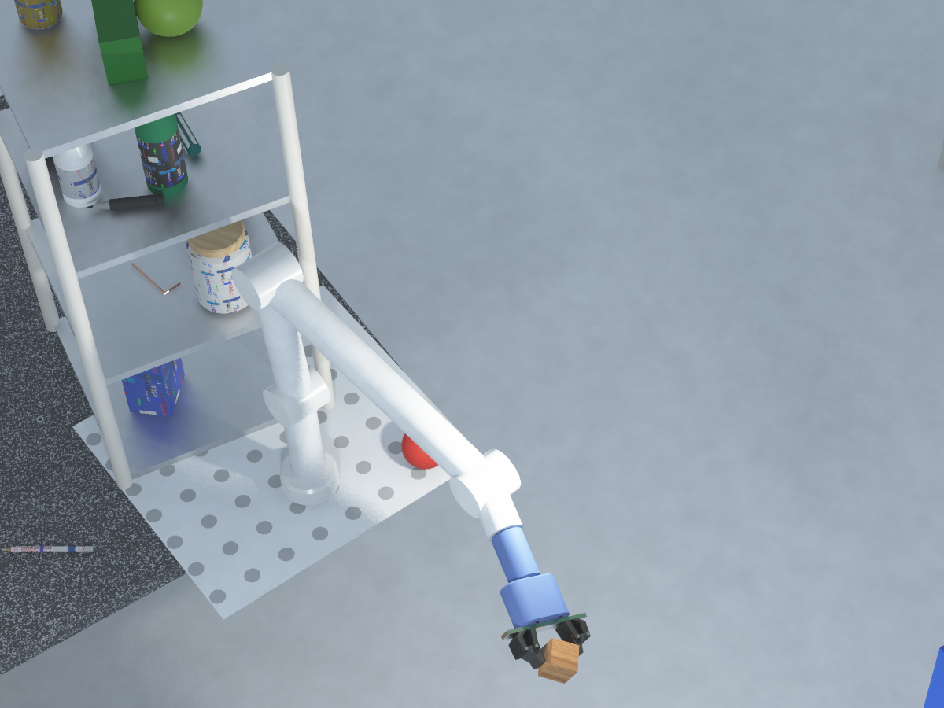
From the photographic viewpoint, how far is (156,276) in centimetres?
288.2

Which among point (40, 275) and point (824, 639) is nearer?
point (40, 275)

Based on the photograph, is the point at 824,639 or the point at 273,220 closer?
the point at 273,220

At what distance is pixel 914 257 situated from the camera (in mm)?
4008

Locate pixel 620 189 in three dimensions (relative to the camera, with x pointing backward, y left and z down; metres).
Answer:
(-4.141, -0.289, -0.320)

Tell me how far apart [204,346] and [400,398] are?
341 millimetres

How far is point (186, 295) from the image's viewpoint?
9.380 feet

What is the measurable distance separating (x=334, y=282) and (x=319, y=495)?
1.170m

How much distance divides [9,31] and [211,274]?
16.27 inches

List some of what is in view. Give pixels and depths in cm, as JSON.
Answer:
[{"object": "block", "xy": [119, 41], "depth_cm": 245.4}, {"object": "bottle", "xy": [78, 176], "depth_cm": 263.1}]

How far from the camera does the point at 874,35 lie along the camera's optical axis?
438.9cm

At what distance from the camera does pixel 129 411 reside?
9.872ft

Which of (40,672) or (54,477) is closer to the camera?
(54,477)

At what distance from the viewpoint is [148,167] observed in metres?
2.648

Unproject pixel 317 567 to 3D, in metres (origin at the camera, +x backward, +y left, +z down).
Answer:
(-3.618, 0.263, 0.364)

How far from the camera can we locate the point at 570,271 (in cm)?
401.4

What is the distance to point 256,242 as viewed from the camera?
2914 mm

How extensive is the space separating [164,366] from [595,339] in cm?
117.8
